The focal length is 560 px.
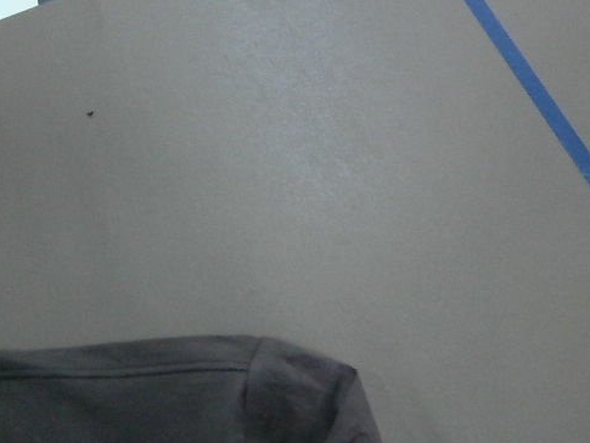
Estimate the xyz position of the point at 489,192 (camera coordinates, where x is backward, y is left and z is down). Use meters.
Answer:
(-0.269, -0.095, -0.014)

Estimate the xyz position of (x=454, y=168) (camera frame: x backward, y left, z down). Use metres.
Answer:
(-0.274, -0.079, -0.026)

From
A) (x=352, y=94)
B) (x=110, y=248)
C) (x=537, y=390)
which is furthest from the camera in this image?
(x=352, y=94)

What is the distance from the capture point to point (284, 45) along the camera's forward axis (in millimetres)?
302

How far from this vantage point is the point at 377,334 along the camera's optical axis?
25.1 cm

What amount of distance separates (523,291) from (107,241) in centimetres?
19.5

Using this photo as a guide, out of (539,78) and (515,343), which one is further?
(539,78)

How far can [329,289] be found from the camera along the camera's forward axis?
0.847 ft

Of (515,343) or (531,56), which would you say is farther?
(531,56)

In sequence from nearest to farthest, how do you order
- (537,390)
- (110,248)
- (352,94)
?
(537,390)
(110,248)
(352,94)

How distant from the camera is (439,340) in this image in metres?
0.25

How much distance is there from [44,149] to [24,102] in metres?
0.03

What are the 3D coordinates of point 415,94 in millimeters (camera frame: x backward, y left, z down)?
(-288, -63, -66)

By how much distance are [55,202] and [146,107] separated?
0.213 ft

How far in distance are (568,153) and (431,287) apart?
3.91 inches

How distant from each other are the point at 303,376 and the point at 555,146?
0.548 feet

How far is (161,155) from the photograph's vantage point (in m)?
0.28

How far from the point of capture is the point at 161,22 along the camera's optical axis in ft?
1.02

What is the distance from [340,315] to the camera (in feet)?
0.83

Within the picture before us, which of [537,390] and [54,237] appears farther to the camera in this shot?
[54,237]

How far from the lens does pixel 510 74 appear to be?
0.948 ft

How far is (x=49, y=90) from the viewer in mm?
299

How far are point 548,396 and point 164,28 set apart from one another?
10.39 inches
